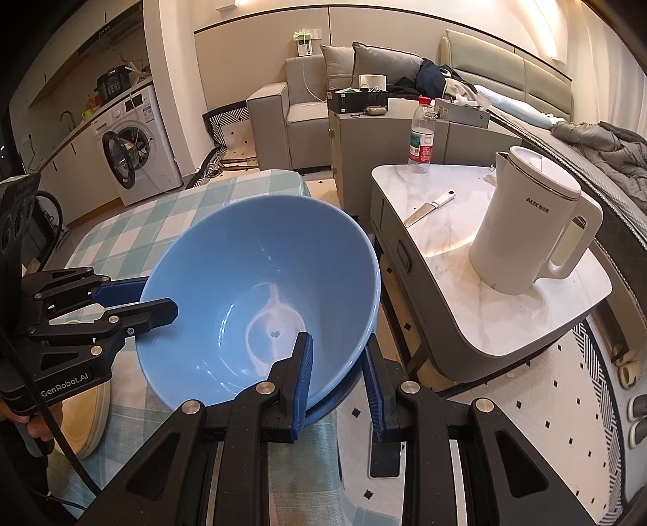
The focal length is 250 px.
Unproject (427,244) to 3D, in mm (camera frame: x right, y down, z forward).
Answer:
(178, -70, 452)

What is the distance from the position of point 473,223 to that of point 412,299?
227 mm

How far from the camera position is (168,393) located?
0.11m

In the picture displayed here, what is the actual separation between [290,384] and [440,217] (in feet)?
1.71

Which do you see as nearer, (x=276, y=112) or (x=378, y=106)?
(x=378, y=106)

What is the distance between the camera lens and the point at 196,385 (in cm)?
13.4

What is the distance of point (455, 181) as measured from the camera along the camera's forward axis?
2.022ft

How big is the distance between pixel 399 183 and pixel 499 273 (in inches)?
14.17

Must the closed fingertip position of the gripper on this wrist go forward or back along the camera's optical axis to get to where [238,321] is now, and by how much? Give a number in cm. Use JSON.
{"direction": "forward", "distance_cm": 6.4}

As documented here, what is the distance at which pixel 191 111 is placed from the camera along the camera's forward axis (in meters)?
1.24

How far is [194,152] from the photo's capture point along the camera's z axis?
1390 mm

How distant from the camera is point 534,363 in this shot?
59.1 cm

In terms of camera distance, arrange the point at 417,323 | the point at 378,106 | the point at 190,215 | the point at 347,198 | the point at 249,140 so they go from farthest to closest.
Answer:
1. the point at 249,140
2. the point at 347,198
3. the point at 378,106
4. the point at 417,323
5. the point at 190,215

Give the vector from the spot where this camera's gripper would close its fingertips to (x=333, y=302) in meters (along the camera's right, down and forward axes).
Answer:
(-0.003, -0.021, 0.043)

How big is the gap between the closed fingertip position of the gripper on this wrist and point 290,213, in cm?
10.6

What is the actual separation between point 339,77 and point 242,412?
1.81 metres

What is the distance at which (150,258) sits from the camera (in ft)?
1.12

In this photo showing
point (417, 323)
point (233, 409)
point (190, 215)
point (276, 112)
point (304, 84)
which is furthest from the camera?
point (304, 84)

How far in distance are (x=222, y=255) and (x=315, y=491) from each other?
0.22 meters

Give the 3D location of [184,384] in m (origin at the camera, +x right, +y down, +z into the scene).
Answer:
(-0.096, 0.066, 0.126)

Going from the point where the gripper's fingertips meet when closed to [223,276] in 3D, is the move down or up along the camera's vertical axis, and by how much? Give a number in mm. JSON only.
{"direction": "up", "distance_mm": 39}

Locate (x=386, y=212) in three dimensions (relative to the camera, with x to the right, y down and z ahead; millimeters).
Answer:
(128, -169, 591)

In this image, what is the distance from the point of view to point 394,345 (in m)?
0.70

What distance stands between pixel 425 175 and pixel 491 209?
342 millimetres

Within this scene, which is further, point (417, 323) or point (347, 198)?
point (347, 198)

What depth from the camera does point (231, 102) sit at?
1.50m

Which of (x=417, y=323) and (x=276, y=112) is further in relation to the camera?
(x=276, y=112)
